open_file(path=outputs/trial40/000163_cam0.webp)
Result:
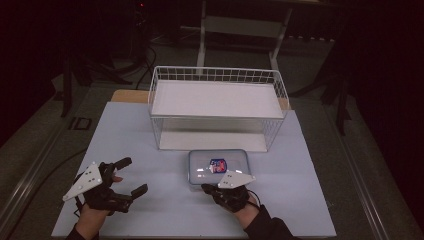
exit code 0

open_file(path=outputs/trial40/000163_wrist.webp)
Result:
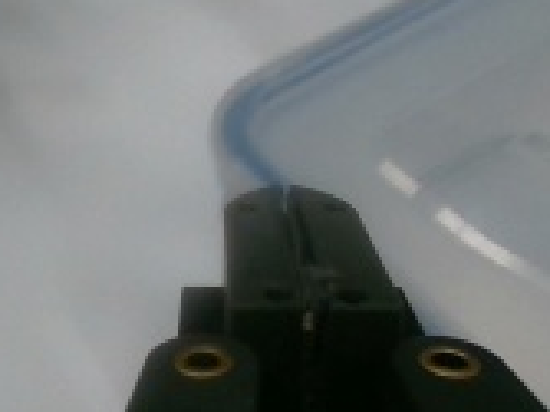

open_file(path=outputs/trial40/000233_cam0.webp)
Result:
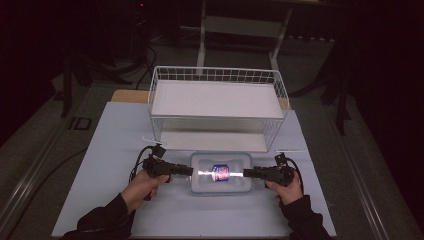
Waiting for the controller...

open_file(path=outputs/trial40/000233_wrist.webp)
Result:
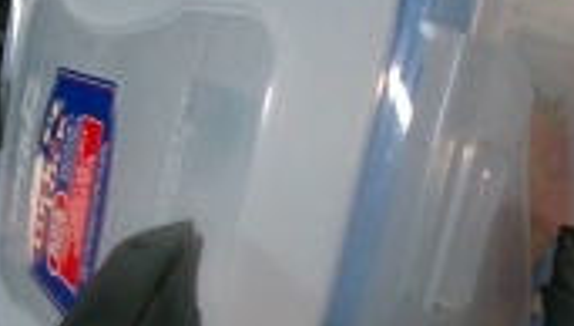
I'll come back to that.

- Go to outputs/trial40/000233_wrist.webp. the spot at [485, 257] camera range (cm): 8.6
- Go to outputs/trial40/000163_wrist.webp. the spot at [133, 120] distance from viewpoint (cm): 23.4
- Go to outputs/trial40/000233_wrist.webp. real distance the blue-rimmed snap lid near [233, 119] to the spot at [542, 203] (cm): 5.0
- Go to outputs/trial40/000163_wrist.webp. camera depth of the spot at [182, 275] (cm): 19.4
